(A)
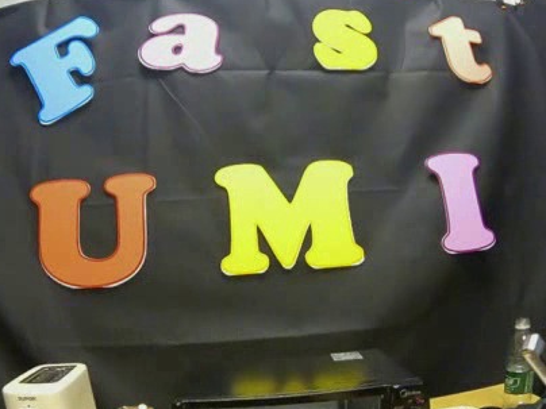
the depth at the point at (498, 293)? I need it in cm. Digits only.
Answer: 99.8
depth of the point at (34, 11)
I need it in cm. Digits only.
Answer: 105.7
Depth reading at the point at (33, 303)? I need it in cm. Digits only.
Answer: 88.4
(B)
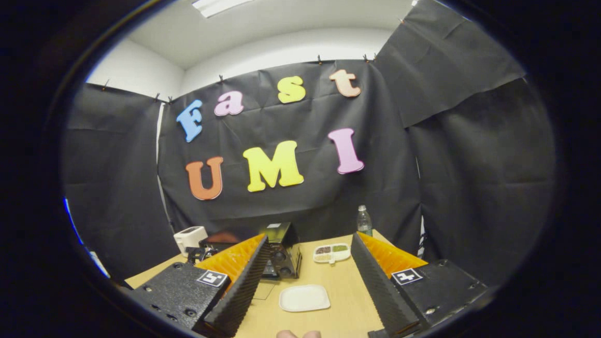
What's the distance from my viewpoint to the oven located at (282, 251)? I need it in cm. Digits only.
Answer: 47.5
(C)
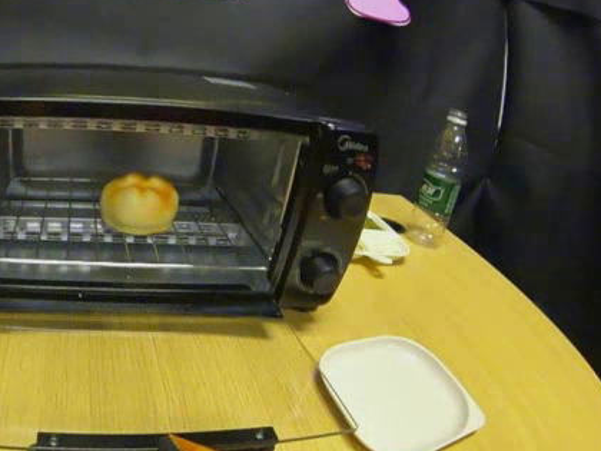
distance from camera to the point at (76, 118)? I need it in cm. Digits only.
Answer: 25.5
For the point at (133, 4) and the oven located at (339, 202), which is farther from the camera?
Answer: point at (133, 4)
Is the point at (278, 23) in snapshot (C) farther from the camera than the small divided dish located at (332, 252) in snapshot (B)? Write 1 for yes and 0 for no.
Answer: 1
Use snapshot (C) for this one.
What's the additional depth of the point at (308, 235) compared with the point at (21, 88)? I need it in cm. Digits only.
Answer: 9.4
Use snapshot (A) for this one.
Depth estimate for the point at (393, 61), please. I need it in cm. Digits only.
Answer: 114.5
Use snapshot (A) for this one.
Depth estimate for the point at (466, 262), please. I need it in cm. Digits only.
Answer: 100.8
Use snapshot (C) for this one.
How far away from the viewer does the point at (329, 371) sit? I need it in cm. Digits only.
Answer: 34.4
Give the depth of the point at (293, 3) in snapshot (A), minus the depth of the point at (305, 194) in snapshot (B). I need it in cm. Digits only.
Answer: 16.9
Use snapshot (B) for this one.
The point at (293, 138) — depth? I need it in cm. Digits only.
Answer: 104.6
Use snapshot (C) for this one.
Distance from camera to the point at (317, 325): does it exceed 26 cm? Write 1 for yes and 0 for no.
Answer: 1
